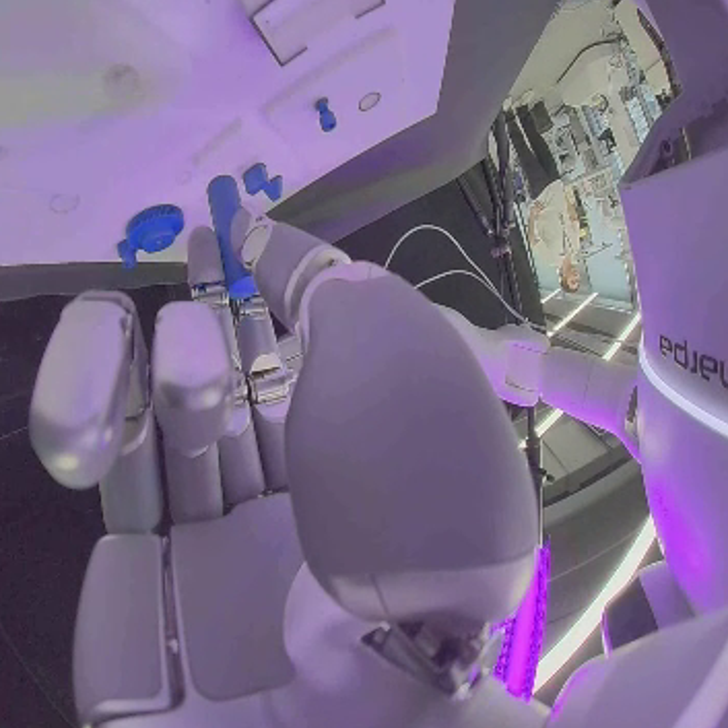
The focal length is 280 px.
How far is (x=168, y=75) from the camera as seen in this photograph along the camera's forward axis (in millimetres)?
92

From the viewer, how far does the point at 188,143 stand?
151 millimetres

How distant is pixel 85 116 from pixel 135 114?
3.1 cm

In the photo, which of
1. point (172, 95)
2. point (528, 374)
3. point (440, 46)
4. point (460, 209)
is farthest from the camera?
point (460, 209)

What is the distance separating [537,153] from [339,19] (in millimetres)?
2713

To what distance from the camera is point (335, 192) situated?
39.4cm

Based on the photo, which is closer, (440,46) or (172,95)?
(172,95)

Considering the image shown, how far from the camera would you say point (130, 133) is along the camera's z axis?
108 mm

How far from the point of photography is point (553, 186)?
6.346ft

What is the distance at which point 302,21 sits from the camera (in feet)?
0.313

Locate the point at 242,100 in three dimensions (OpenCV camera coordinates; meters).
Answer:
(-0.078, -0.145, 0.143)

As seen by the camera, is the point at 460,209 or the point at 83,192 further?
the point at 460,209

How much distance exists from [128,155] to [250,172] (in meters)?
0.113

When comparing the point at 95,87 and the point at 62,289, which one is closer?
the point at 95,87

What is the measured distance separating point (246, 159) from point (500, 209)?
0.695 meters

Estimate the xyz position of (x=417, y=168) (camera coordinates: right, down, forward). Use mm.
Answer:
(105, -276, 451)

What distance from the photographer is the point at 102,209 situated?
5.85 inches

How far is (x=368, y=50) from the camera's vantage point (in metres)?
0.150

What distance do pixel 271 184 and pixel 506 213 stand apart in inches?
25.60

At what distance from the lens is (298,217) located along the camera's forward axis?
1.367 feet

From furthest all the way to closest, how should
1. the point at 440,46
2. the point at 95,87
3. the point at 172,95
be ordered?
the point at 440,46 > the point at 172,95 > the point at 95,87

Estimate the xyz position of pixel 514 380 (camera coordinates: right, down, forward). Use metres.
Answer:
(0.263, 0.027, 0.459)

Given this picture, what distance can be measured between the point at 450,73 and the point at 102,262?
1.371 ft
